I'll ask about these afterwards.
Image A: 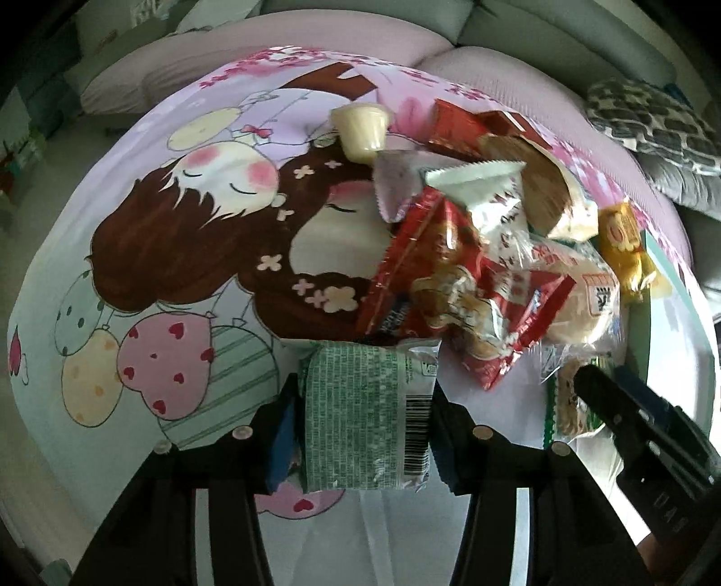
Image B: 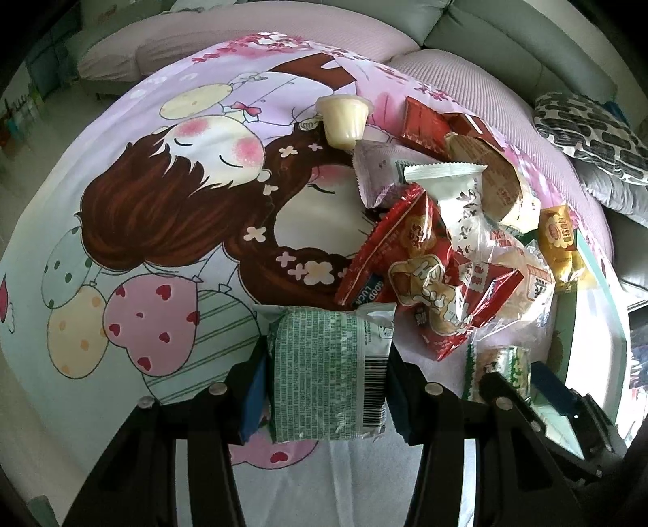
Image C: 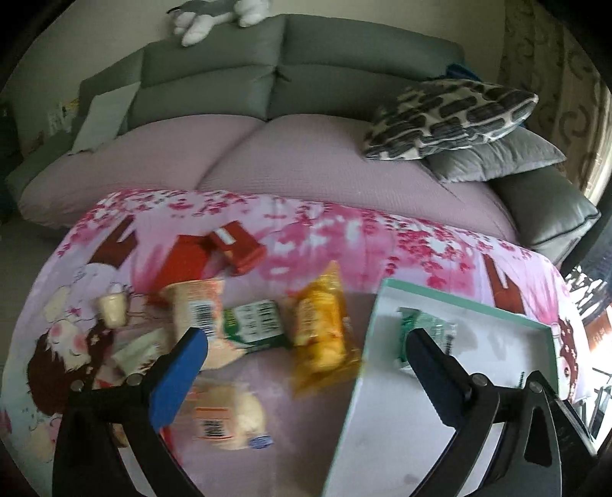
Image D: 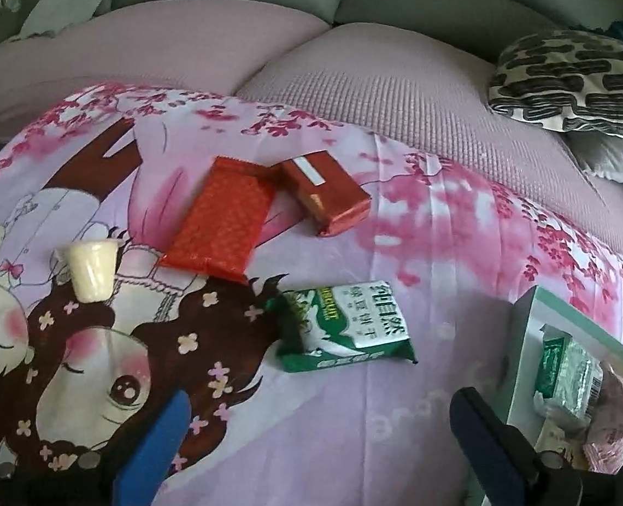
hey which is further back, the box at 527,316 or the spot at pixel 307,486 the box at 527,316
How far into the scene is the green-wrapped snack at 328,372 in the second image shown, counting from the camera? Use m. 0.097m
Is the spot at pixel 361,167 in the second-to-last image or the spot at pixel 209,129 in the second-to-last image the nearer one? the spot at pixel 361,167 in the second-to-last image
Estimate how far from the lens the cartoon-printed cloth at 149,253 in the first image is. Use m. 0.137m
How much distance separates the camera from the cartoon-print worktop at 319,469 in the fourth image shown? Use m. 0.153m
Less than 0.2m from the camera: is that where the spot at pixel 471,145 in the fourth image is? no
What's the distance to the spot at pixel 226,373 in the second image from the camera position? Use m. 0.116m
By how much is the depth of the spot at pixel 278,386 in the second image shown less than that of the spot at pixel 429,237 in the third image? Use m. 0.231m
